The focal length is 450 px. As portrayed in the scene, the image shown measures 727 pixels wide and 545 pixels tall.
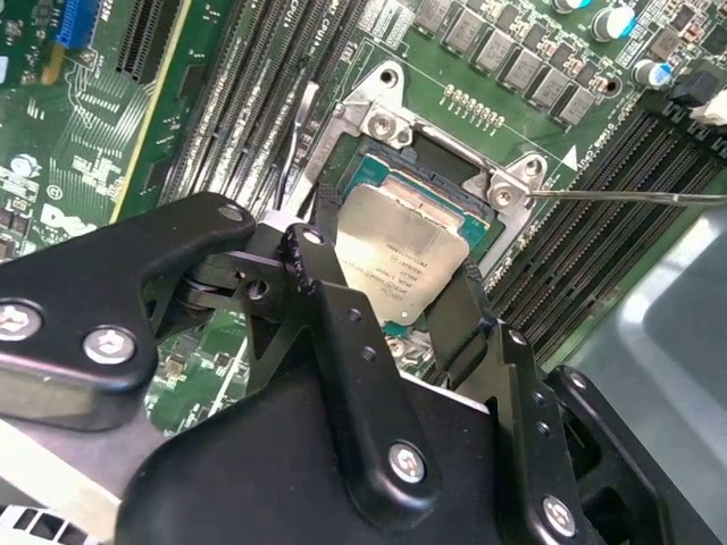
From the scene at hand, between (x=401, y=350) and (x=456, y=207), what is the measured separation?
2.44 inches

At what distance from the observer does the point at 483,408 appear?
0.314 ft

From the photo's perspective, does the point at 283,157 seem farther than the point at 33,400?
Yes

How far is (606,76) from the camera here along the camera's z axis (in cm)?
13.9

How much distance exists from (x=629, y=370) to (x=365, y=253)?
0.104 m

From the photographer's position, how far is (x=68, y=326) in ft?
0.199

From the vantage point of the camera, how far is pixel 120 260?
0.076 m

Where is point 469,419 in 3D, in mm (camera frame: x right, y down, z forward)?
(21, 30, 89)

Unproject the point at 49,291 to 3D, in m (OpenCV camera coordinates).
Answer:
(-0.045, 0.003, 0.064)

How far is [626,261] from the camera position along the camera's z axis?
0.165 m

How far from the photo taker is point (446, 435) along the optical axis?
8.2 centimetres

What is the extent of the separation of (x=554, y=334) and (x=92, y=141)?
18.2 centimetres

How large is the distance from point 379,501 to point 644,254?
0.151 meters

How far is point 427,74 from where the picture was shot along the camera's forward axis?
138 mm

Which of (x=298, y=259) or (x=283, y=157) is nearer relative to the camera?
(x=298, y=259)

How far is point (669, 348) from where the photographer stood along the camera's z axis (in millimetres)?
150

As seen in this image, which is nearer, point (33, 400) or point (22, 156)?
point (33, 400)

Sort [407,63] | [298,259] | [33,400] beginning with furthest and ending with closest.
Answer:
[407,63], [298,259], [33,400]

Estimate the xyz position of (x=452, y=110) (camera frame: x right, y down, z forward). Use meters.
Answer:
(0.029, -0.051, 0.143)

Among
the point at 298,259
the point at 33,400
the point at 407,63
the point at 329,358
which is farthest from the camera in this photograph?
the point at 407,63

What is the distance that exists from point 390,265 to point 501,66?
70mm

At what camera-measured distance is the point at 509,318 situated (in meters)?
0.175
